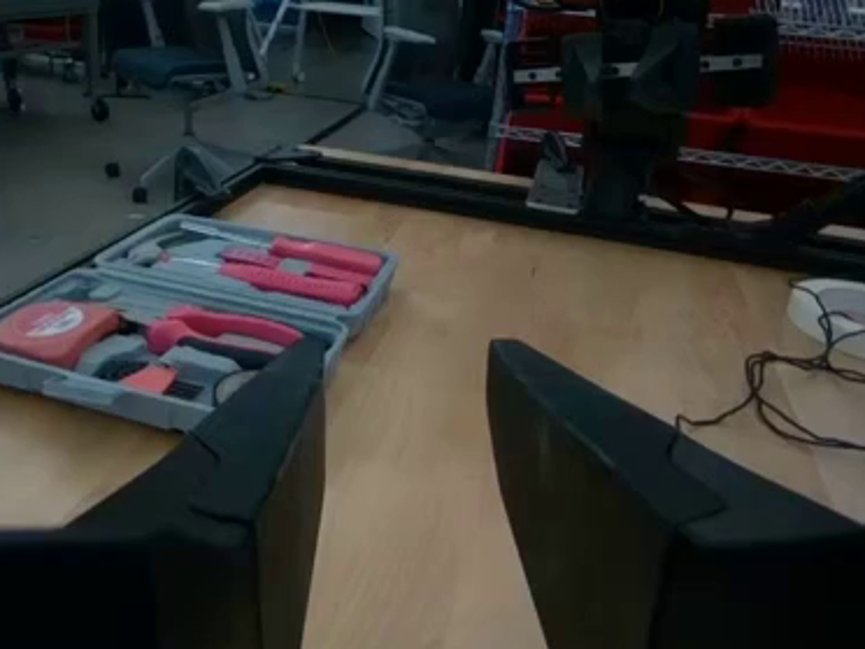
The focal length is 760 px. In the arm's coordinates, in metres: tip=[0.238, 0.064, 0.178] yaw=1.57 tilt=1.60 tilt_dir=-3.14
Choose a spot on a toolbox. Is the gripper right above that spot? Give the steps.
Toolbox: pixel (138, 340)
Spot straight below the gripper: below the image
Gap right in the image ≈ -0.122 m
Gap up in the image ≈ 0.311 m
Image right, in the arm's axes = (cos(yaw), sin(yaw)) = (cos(1.57), sin(1.57)) = (0.001, 1.000)
Image up, in the arm's axes = (-sin(yaw), cos(yaw)) = (-1.000, 0.001)
Move = gap right × image right + gap up × image up = -0.122 × (0.001, 1.000) + 0.311 × (-1.000, 0.001) = (-0.311, -0.122) m
Goal = tip + move = (0.238, 0.064) + (-0.311, -0.122) = (-0.073, -0.058) m
Distance to move = √((-0.311)² + (-0.122)²) = 0.334 m
Lined up (within 0.02 m)? 0.334 ≥ 0.02, so no
